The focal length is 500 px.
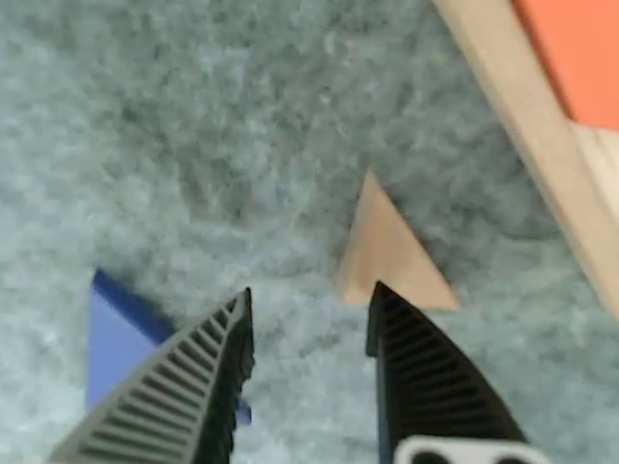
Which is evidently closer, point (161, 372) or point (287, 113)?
point (161, 372)

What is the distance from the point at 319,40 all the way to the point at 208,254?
60 millimetres

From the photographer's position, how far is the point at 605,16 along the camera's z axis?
104 millimetres

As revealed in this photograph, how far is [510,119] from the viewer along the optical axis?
118 mm

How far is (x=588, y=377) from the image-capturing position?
16.3 centimetres

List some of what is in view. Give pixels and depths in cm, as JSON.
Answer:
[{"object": "tan triangle", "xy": [388, 252], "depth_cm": 13.5}]

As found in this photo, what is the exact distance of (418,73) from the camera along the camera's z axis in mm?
116

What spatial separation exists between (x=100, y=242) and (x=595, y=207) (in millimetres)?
127

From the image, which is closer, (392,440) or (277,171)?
(392,440)

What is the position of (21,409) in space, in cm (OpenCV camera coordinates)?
(-8.7, 5.4, 15.1)

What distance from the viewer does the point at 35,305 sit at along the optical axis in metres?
0.135

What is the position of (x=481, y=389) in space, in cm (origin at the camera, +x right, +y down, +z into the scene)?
(3.1, 2.8, 9.0)

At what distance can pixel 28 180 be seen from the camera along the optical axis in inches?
4.75

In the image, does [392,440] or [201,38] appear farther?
[201,38]

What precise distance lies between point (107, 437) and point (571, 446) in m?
0.165

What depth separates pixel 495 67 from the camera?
11.2cm

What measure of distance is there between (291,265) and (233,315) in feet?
0.092

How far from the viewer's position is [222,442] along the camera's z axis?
92 mm
